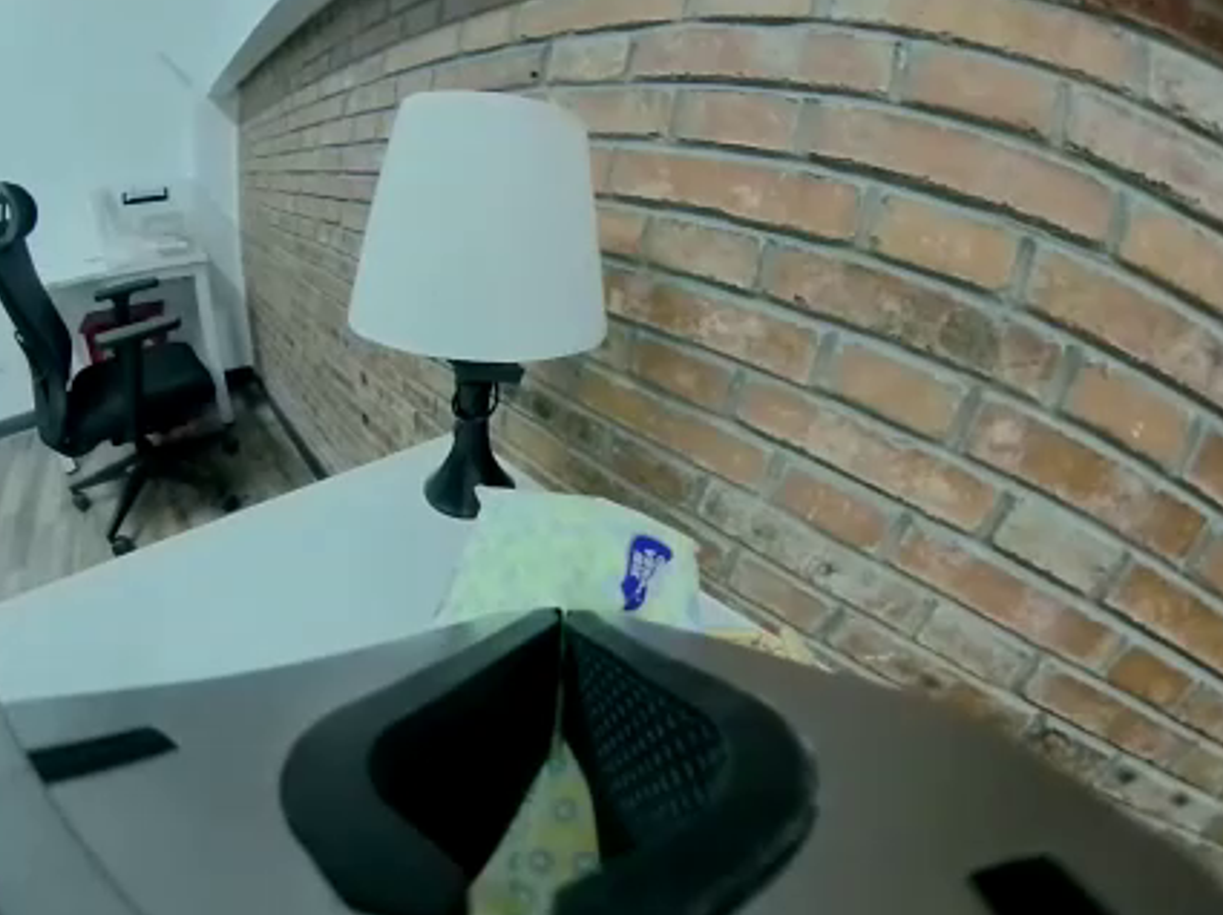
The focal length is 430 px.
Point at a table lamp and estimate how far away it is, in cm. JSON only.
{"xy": [479, 274], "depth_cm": 26.1}
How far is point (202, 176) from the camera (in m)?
1.481
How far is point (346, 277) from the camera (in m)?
0.904
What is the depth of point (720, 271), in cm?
36.8
